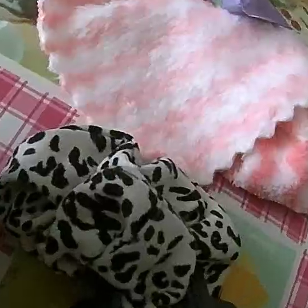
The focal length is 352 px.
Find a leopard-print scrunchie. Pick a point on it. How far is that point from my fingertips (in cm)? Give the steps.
Where the fingertips would meet: pixel (147, 275), depth: about 13.1 cm
Leopard-print scrunchie: pixel (116, 214), depth: about 9.4 cm
Forward = object depth - fingertip depth = 9.4 - 13.1 = -3.7 cm
Right of the fingertips: about -0.8 cm
Down from the fingertips: about -2.6 cm
Straight-line distance = sqrt(forward^2 + right^2 + down^2) = sqrt((-3.7)^2 + (-0.8)^2 + (-2.6)^2) = 4.6 cm
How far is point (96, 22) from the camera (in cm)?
14.1
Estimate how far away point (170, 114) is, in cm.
14.7
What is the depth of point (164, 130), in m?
0.145
